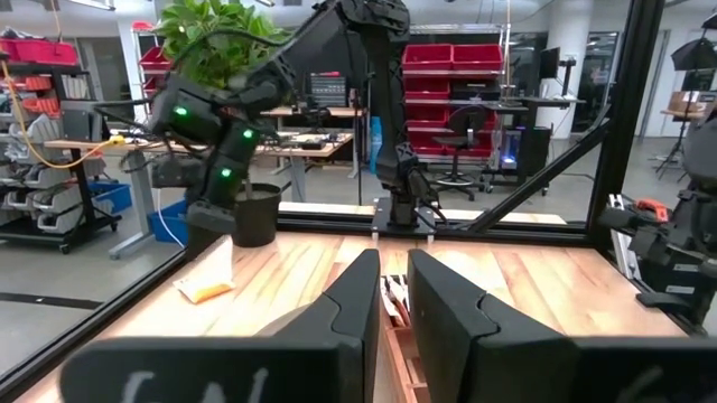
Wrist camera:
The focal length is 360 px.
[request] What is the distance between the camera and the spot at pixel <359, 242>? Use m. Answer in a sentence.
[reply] The range from the camera to the spot at pixel <359, 242> is 0.70 m.
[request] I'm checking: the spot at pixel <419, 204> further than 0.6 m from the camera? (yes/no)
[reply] yes
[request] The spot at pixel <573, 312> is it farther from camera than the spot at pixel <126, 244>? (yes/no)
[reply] no
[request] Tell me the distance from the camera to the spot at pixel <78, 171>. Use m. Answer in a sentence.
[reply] The spot at pixel <78, 171> lies at roughly 2.50 m from the camera.
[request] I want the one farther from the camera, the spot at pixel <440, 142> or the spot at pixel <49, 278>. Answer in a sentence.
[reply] Comparing the spot at pixel <49, 278> and the spot at pixel <440, 142>, the more distant object is the spot at pixel <440, 142>.
